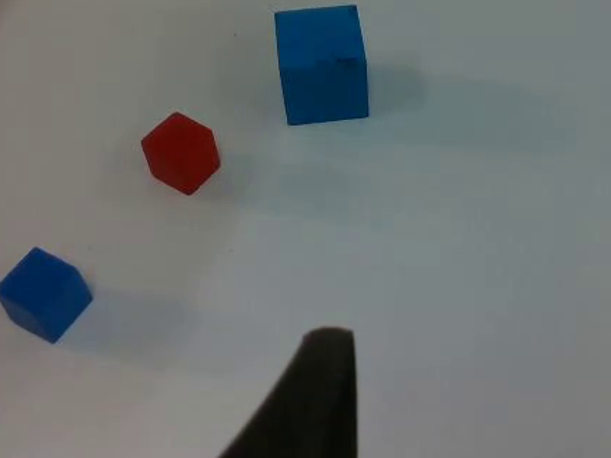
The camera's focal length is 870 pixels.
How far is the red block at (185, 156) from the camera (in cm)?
47.1
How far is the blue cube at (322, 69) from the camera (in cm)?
50.9
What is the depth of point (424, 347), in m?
0.42
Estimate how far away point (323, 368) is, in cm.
10.2
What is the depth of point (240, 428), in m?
0.40
